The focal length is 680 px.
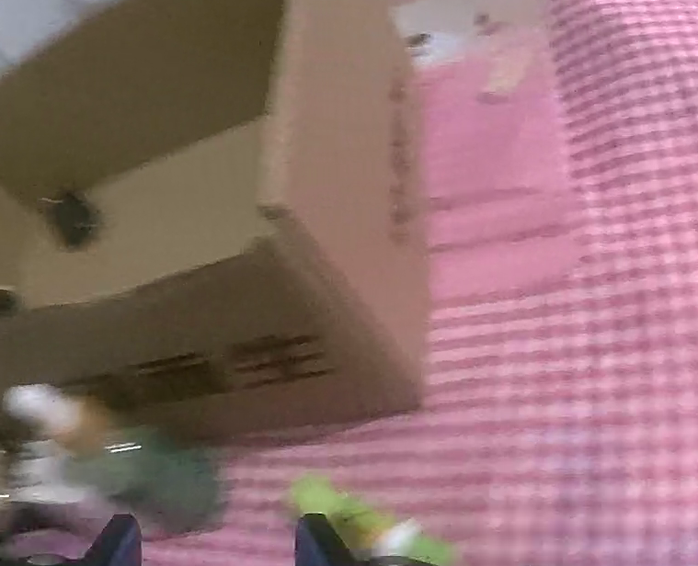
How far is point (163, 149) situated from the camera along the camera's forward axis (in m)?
0.430

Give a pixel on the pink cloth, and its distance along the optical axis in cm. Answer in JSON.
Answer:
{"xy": [639, 384], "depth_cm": 21.9}

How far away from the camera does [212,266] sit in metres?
0.182

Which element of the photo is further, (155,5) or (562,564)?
(155,5)

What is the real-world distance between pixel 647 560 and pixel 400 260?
13.5 cm

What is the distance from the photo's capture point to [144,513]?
24.0cm

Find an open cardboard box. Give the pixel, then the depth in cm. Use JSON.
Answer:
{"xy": [186, 219], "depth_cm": 39.2}

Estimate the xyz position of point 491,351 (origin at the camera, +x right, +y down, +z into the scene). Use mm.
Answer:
(54, 25, 254)

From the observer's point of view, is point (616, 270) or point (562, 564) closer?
point (562, 564)

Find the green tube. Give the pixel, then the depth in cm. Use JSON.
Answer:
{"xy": [366, 520], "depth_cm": 22.5}

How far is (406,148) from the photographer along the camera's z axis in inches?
11.75

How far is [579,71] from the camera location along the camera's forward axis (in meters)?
0.308

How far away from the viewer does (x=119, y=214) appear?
16.97 inches

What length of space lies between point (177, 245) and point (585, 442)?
0.253 metres

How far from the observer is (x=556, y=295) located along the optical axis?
25.5 centimetres

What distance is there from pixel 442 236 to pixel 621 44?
0.436 ft

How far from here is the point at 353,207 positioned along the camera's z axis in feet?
0.727

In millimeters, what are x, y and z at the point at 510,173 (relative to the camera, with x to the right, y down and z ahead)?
(73, -49, 300)

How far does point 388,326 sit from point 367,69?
11.8cm

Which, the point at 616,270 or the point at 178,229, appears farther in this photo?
the point at 178,229
